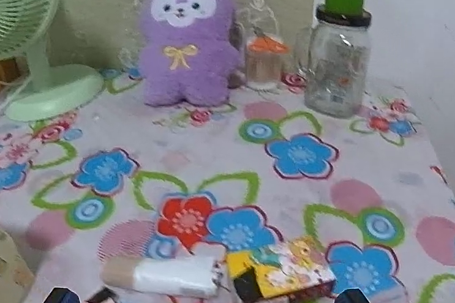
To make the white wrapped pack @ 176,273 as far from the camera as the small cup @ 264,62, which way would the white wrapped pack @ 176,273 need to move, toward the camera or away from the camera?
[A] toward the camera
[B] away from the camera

B

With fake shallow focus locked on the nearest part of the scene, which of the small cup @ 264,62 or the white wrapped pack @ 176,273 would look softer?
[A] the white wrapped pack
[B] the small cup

B

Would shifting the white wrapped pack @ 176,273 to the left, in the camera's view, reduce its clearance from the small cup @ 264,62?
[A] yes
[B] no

B

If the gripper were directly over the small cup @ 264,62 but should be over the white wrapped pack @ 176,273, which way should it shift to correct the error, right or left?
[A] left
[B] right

A

